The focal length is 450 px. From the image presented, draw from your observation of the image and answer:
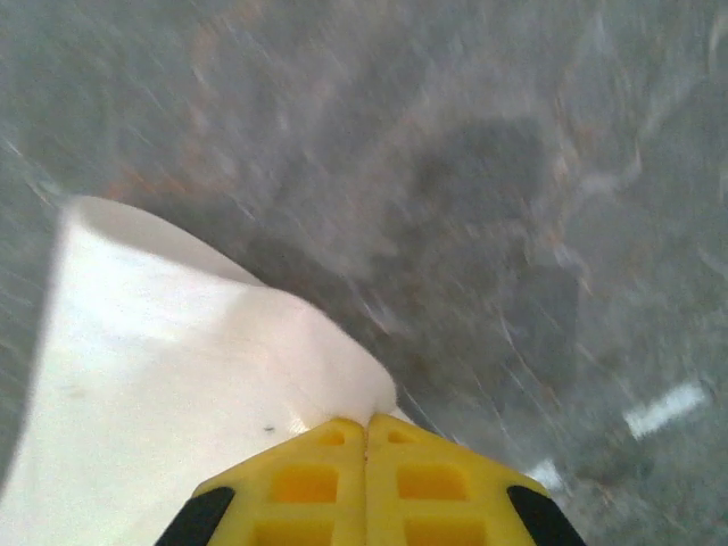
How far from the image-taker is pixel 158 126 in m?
0.115

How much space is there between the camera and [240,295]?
0.371 feet

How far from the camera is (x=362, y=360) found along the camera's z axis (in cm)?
11.0

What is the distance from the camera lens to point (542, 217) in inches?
3.90

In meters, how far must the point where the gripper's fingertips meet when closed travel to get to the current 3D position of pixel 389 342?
0.026

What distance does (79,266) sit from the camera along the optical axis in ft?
0.404

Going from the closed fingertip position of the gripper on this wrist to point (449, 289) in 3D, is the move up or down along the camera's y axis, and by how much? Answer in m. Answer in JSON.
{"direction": "up", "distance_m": 0.030}

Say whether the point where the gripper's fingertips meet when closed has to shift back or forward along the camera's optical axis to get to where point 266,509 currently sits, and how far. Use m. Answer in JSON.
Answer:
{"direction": "back", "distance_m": 0.035}

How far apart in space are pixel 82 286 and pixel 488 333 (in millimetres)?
111

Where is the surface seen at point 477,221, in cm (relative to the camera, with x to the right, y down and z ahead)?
(2.5, -1.1, 10.2)

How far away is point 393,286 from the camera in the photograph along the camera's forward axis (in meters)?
0.110

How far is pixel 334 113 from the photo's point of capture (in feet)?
0.343

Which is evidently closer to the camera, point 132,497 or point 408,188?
point 408,188

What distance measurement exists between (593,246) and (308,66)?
77mm

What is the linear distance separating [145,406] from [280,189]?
7.5 centimetres

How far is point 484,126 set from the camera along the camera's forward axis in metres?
0.098

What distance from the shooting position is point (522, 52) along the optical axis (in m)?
0.093

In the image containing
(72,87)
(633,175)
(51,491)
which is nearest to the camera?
(633,175)

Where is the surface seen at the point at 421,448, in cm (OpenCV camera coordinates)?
(0.9, 3.0, 7.5)

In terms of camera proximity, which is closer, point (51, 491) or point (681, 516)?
point (681, 516)

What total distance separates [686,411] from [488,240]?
0.060 meters

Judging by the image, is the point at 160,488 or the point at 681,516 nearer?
the point at 681,516

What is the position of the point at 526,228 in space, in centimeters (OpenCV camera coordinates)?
(3.6, -0.9, 10.0)

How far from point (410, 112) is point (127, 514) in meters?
0.144

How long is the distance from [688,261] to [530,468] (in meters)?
0.061

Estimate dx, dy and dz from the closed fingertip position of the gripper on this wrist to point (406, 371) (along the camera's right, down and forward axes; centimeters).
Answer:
(0.9, -0.9, 2.0)

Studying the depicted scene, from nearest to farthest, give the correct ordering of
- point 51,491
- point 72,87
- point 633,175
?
1. point 633,175
2. point 72,87
3. point 51,491
